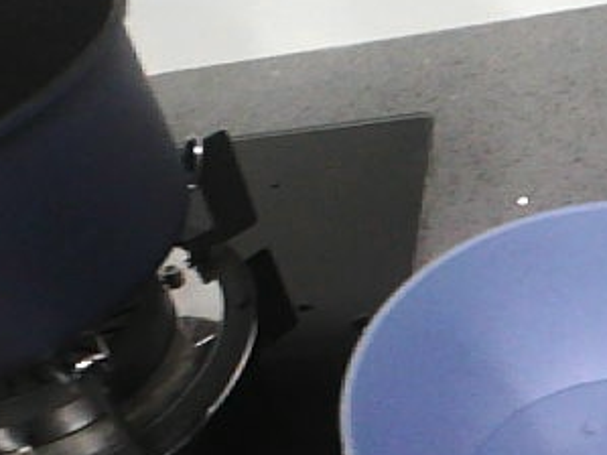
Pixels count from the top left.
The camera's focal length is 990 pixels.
Which is closer to the camera if you compare the spot at pixel (400, 413) and the spot at pixel (421, 204)? Tell me briefly. Answer: I'd say the spot at pixel (400, 413).
What's the distance from my viewpoint to the spot at pixel (471, 271)? Tell me briefly. Answer: It's about 32.3cm away.
I want to know how far the spot at pixel (228, 336) is from the camera. Tell me briefly. Answer: About 41.1cm.
In this picture, how far from the camera is the spot at pixel (575, 423)? Tell me briefly. Answer: 32.7cm or so.
Where along the depth axis is the spot at pixel (191, 92), counting from the camera? Tell me briefly. Answer: Roughly 62.0cm.
